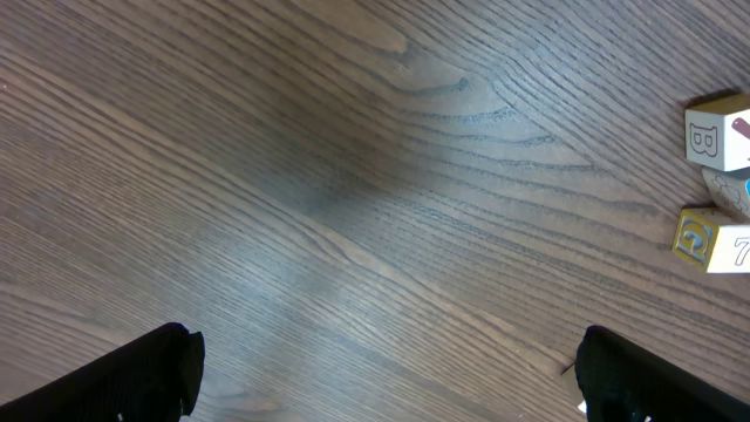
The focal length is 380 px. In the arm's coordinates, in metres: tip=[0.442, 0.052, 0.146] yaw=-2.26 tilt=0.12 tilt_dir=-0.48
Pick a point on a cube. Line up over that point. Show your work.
Cube: at (717, 121)
Spot straight below the gripper: (381, 184)
Offset right in the image ≈ 0.171 m
Offset up in the image ≈ 0.045 m
Image right, in the arm's axes = (cos(yaw), sin(yaw)) = (cos(-2.26), sin(-2.26)) = (-0.636, -0.772)
Image up, in the arm's axes = (-sin(yaw), cos(yaw)) = (0.772, -0.636)
Move = offset right · image right + offset up · image up = 0.171 · (-0.636, -0.772) + 0.045 · (0.772, -0.636) = (-0.074, -0.161) m
Goal = tip + move = (0.442, 0.052) + (-0.074, -0.161) = (0.368, -0.109) m
Length of the move = √((-0.074)² + (-0.161)²) = 0.177 m
Lined up already (within 0.02 m)? 0.177 ≥ 0.02, so no
